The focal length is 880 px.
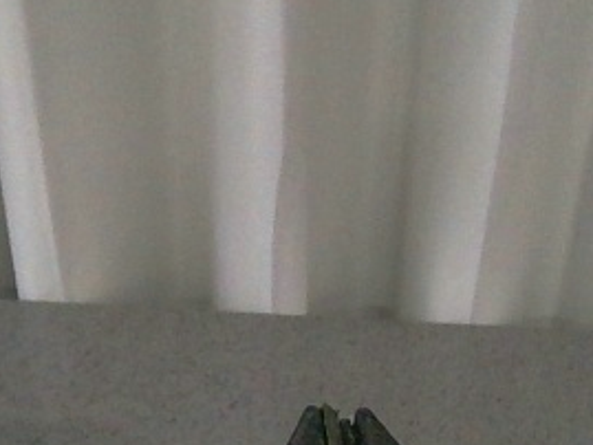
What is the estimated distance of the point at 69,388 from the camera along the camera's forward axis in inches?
22.25

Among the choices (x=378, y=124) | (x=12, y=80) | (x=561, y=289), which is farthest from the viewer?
(x=561, y=289)

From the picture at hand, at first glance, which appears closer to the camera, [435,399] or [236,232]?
[435,399]

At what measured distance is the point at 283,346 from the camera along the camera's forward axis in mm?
614

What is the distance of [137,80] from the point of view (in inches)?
24.06

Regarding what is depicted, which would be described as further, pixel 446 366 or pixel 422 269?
pixel 422 269

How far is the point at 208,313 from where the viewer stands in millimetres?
650

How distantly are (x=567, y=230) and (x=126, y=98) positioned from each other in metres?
0.34

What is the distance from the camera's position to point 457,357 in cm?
60.4

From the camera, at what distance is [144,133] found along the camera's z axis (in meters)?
0.63

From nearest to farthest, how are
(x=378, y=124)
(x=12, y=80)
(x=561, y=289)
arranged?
(x=12, y=80), (x=378, y=124), (x=561, y=289)

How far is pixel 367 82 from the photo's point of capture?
61.5cm

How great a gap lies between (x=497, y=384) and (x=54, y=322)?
314 millimetres

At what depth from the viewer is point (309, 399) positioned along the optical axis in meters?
0.56

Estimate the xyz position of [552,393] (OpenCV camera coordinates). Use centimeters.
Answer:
(16.4, 11.0, 57.2)

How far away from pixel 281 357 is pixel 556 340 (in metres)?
0.20

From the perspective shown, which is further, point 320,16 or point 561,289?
point 561,289

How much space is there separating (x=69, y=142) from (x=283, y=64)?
159mm

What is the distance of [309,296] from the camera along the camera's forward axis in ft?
2.20

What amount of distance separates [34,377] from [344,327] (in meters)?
0.22

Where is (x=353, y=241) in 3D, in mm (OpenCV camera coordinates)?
(43, 14, 673)

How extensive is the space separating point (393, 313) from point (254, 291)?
119 millimetres

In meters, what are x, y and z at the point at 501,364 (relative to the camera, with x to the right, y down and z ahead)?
(0.138, 0.096, 0.600)
